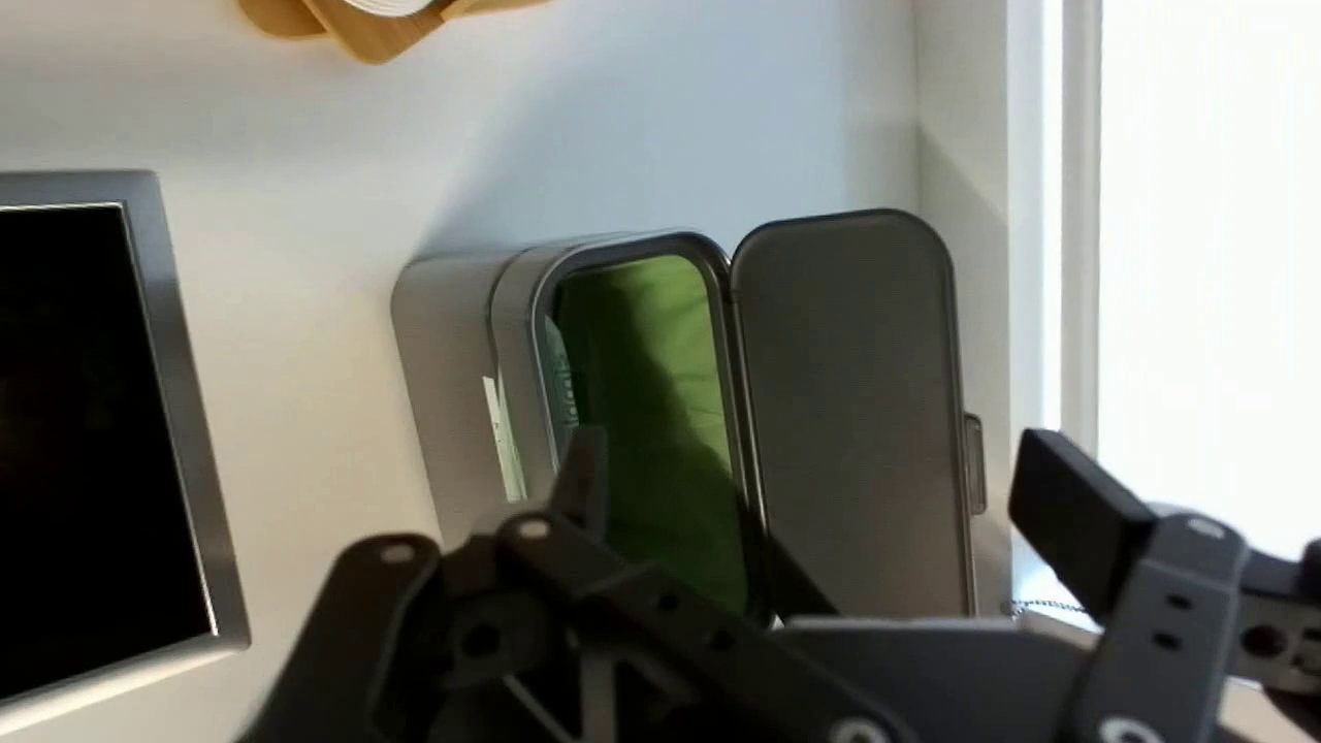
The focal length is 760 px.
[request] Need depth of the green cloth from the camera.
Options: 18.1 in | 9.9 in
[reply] 18.1 in
